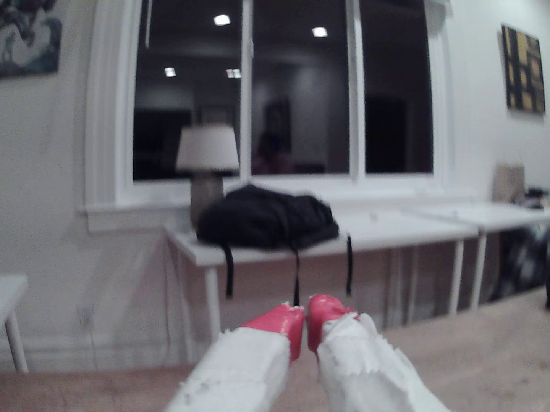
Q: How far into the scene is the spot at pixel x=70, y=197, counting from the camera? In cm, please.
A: 122.5 centimetres.
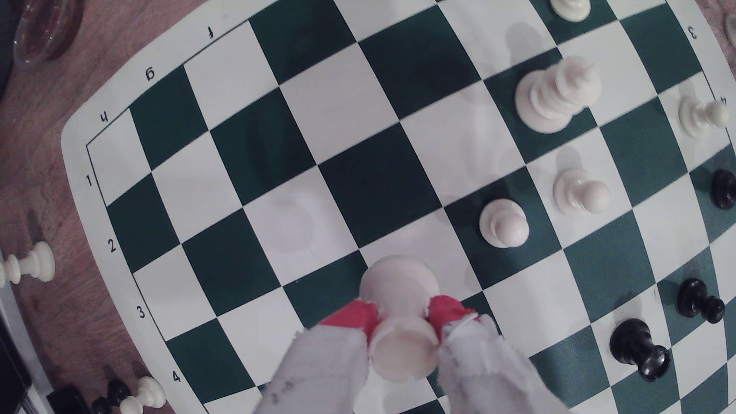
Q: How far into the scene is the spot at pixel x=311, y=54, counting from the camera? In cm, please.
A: 18.8 centimetres.
